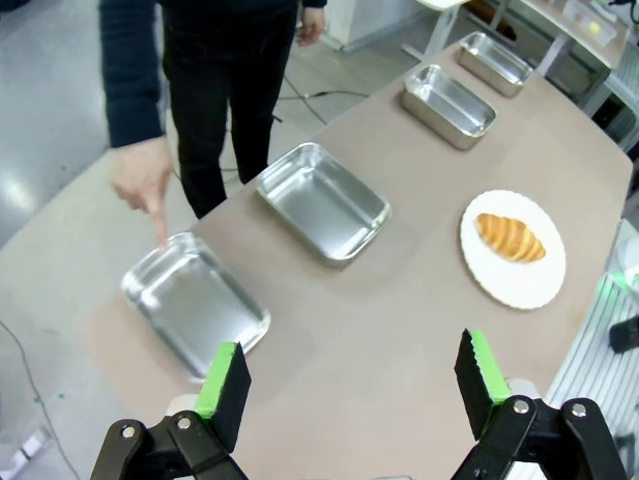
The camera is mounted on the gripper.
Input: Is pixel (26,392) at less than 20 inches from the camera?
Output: nope
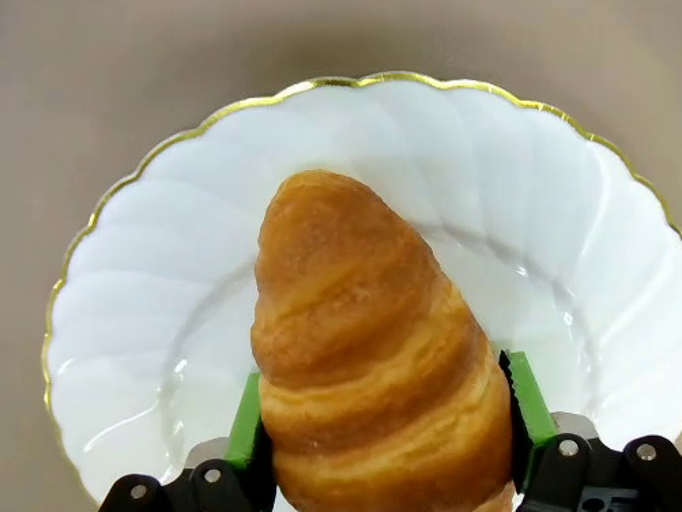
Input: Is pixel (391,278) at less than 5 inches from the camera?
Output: yep
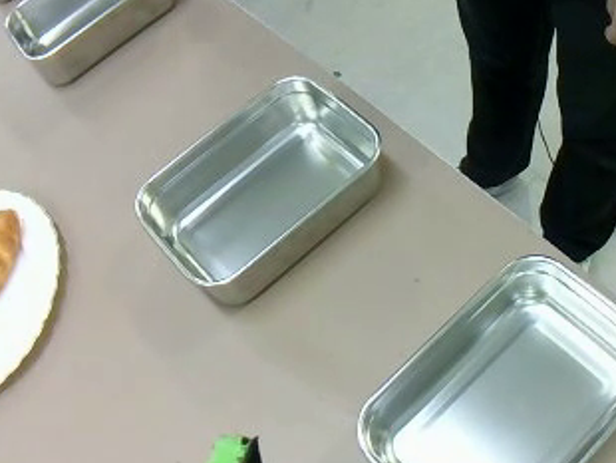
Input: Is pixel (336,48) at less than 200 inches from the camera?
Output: yep
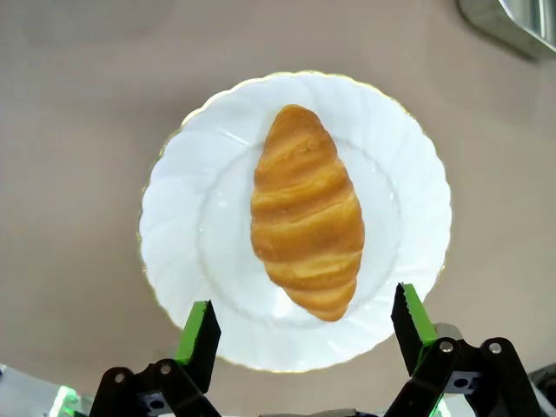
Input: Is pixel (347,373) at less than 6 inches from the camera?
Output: nope
